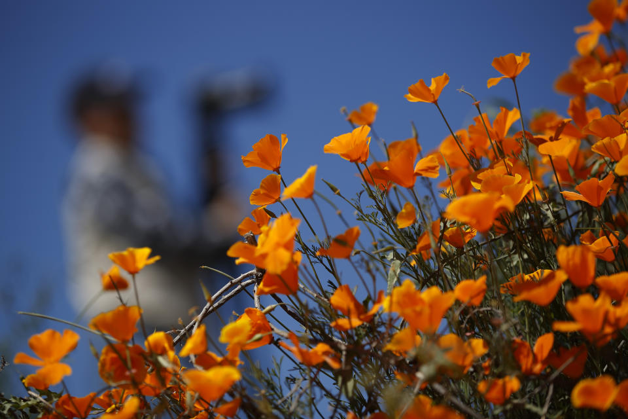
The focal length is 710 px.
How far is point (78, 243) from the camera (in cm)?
244.2
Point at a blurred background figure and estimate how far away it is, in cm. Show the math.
Position in the image: (143, 200)
Opposite edges: (135, 82), (147, 325)
Size in the image = √((147 - 135)² + (325 - 82)²) = 243 px
Real size ≈ 88.0 cm
Distance = focal length × real size / size in the image = 710 × 88.0 / 243 = 257.1 cm
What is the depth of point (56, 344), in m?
0.805
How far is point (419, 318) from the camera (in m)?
0.747
